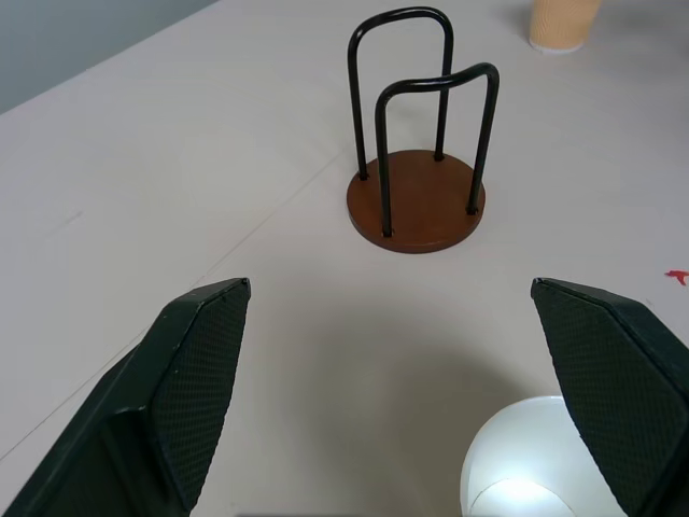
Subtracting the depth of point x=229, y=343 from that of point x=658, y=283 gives 17 centimetres.
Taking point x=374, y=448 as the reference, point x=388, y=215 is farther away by 6 centimetres.
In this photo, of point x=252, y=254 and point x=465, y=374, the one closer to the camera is point x=465, y=374.
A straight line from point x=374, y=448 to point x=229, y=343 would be 16 centimetres long.
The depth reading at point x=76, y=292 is 32 centimetres.
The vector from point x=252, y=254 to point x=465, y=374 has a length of 17 centimetres.
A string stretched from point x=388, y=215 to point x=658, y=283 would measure 17 centimetres.
